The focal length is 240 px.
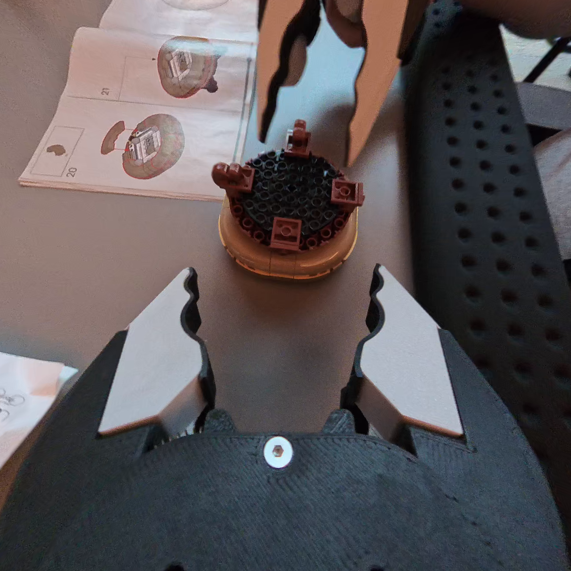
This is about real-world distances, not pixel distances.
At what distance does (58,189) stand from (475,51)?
0.40 m

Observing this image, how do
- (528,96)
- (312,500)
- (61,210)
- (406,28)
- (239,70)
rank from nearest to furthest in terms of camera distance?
1. (312,500)
2. (406,28)
3. (61,210)
4. (239,70)
5. (528,96)

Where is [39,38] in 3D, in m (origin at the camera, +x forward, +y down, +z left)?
(0.252, -0.260, 0.259)

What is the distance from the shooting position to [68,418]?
6.0 cm

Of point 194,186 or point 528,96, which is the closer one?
point 194,186

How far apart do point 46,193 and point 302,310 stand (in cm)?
22.7

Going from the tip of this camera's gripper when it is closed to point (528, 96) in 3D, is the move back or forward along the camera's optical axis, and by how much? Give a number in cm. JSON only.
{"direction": "forward", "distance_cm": 22.5}

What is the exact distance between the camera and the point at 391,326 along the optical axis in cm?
8.7

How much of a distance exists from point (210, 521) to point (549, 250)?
241 mm

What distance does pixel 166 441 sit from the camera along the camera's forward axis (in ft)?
0.21

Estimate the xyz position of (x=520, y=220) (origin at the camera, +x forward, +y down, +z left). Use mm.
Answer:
(178, -48, -174)

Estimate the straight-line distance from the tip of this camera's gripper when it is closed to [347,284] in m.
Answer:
0.05

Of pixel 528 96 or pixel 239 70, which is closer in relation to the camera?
pixel 239 70

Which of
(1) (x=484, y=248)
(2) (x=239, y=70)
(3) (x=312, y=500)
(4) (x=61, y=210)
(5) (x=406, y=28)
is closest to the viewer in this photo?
(3) (x=312, y=500)

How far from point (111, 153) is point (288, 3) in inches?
6.91

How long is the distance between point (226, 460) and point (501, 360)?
17.0cm

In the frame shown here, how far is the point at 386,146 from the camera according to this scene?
0.22 meters

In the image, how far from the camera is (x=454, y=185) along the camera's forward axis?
0.19m

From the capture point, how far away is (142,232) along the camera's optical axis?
0.611 ft

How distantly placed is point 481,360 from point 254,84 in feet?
0.98

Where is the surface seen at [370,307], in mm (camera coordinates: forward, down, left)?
(103, 9, -37)

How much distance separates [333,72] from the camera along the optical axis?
0.813ft

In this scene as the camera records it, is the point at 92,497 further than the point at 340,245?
No

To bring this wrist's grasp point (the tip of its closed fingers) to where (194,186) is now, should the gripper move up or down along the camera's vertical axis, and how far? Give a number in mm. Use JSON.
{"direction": "up", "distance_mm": 69}

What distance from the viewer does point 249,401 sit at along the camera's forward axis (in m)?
0.15

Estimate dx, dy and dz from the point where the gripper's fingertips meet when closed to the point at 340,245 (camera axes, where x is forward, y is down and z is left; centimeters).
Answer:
(0.4, -1.2, -3.6)

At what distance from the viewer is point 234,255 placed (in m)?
0.16
